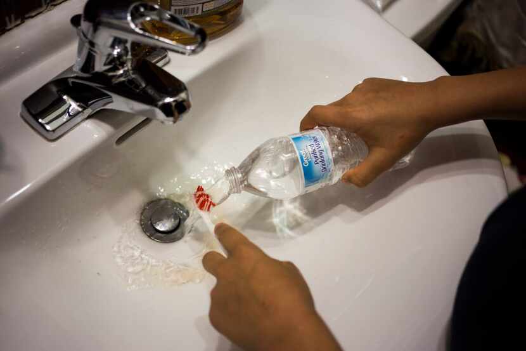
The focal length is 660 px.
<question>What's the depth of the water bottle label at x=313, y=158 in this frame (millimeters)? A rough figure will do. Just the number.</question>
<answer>744</answer>
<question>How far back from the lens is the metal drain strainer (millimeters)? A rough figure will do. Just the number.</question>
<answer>831</answer>
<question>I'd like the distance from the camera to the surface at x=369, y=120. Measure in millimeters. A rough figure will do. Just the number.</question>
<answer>766</answer>
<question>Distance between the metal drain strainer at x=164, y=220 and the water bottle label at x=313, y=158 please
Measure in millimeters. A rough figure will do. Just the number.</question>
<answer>215</answer>
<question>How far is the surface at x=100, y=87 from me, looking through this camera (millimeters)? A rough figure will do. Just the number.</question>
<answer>706</answer>
